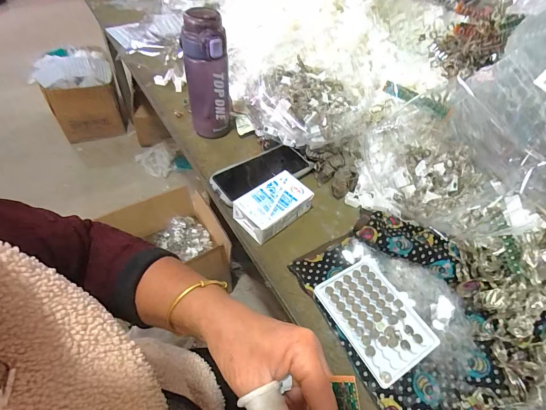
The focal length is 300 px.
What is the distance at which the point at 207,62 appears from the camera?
46.3cm

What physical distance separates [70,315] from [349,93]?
0.545 m

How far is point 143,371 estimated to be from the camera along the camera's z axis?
0.752 ft

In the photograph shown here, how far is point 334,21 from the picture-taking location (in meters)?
0.639

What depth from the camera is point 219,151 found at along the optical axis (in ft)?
1.844

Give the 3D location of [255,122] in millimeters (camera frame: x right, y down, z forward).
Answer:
(-35, -164, 592)

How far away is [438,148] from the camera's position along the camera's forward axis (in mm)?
520

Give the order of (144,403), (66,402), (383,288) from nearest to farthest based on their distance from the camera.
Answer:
(66,402)
(144,403)
(383,288)

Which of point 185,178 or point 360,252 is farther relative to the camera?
point 185,178

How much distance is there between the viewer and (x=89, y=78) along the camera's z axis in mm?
1395

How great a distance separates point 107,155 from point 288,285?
1.415 m

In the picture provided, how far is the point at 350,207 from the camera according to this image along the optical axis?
1.626ft

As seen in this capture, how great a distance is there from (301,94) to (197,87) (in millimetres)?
213

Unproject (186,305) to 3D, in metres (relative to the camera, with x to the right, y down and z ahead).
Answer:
(-0.075, 0.086, 0.257)

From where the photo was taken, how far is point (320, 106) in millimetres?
532

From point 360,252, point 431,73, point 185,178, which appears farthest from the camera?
point 185,178

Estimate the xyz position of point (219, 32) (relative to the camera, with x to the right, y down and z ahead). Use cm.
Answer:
(-7.7, -24.9, 43.2)

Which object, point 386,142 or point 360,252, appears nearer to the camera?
point 360,252

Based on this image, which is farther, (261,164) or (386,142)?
(261,164)

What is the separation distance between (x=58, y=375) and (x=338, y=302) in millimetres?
286

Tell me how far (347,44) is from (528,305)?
537 mm

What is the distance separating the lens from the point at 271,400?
20.1cm

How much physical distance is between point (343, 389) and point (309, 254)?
22.5 cm
